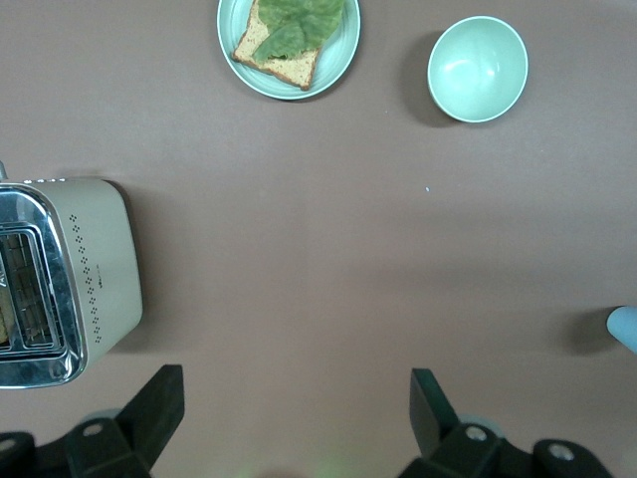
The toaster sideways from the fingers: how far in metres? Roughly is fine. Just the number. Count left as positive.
0.28
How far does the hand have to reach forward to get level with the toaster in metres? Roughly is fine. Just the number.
0.28
